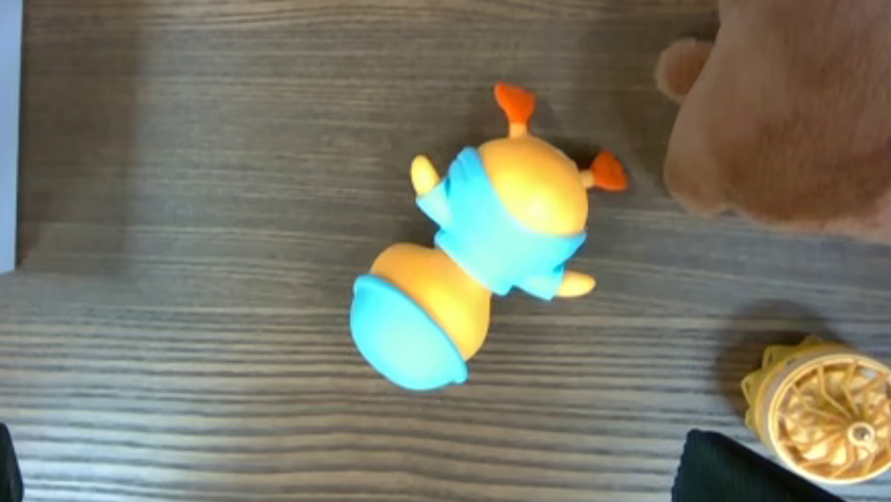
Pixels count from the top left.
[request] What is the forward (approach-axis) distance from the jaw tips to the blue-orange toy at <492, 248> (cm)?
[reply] 13.5 centimeters
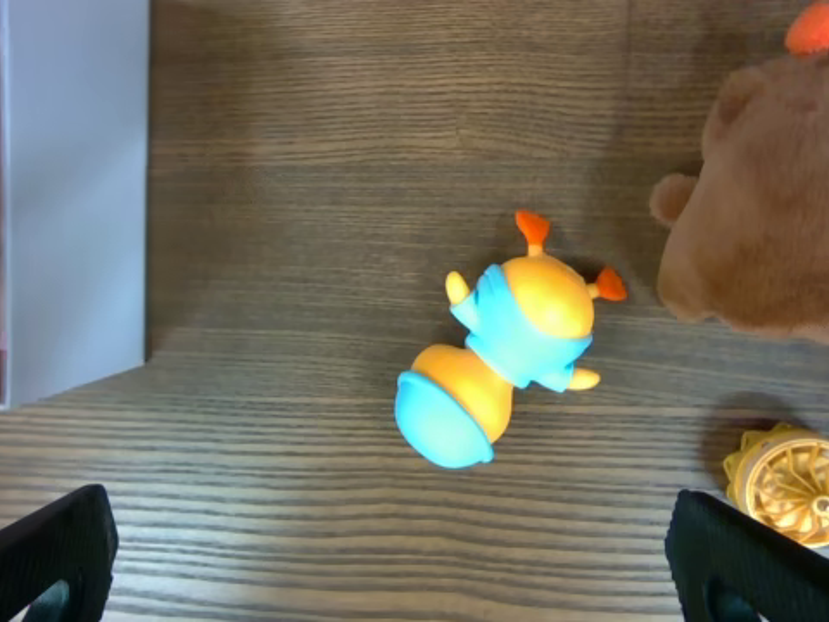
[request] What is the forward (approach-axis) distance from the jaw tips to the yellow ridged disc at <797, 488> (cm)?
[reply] 11.7 centimeters
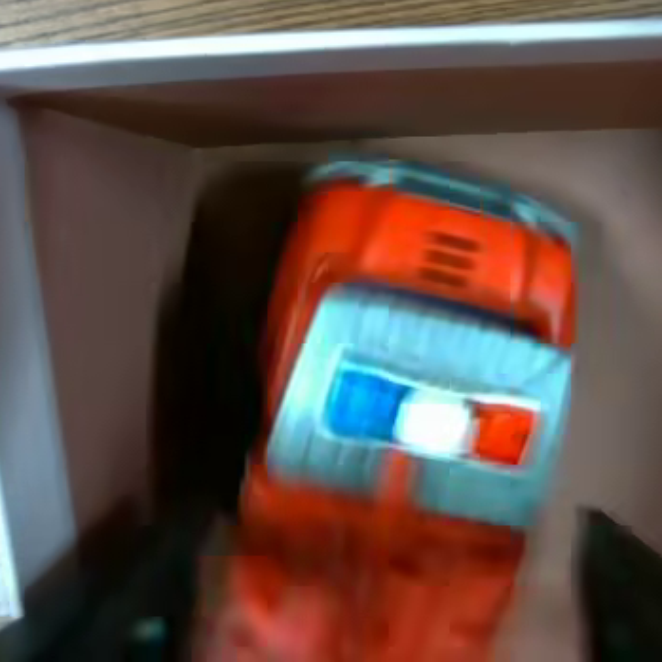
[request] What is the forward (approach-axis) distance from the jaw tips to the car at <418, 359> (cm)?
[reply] 0.9 centimeters
